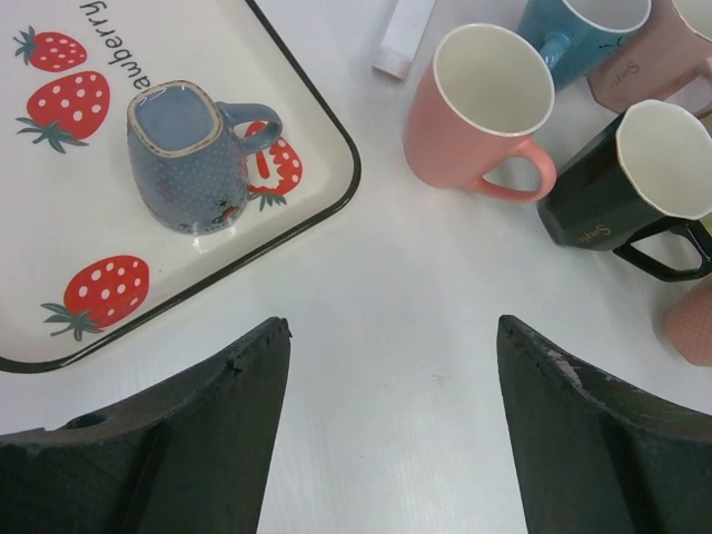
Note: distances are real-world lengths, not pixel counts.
Tell me how far it is between the spot at (445, 87) and the spot at (625, 140). Use a full sentence.
Answer:
From the spot at (445, 87) to the spot at (625, 140) it is 12.5 centimetres.
Of the spot at (525, 476) and the spot at (625, 140), which sits deeper in the scene? Use a full sentence.
Answer:
For the spot at (525, 476) versus the spot at (625, 140), the deeper object is the spot at (625, 140).
Tell me the distance between the camera and the spot at (171, 349). Use a full sentence.
Answer:
Looking through the camera, the spot at (171, 349) is about 31.2 centimetres away.
I'm checking: the spot at (445, 87) further than 71 centimetres from the camera? Write 1 for yes and 0 for no.
Answer:
0
